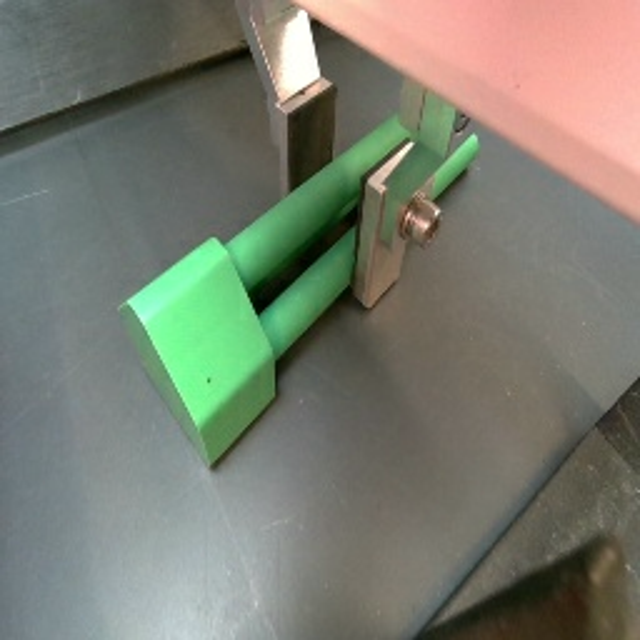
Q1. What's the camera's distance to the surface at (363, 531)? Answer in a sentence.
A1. In this image, the depth of the surface at (363, 531) is roughly 0.107 m.

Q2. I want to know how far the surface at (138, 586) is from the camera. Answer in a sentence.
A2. The surface at (138, 586) is at a depth of 0.099 m.

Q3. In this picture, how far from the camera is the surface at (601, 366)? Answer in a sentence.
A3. The surface at (601, 366) has a depth from the camera of 0.132 m.

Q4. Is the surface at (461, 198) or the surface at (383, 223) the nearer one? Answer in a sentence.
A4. Checking the surface at (461, 198) against the surface at (383, 223), the one with less depth is the surface at (383, 223).

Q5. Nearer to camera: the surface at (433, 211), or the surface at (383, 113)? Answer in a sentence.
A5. When the surface at (433, 211) and the surface at (383, 113) are compared by distance to the camera, the closer is the surface at (433, 211).

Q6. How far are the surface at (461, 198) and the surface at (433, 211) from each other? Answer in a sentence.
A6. The vector from the surface at (461, 198) to the surface at (433, 211) has a length of 0.066 m.

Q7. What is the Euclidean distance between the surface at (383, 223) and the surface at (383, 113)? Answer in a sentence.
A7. The surface at (383, 223) and the surface at (383, 113) are 0.101 m apart.

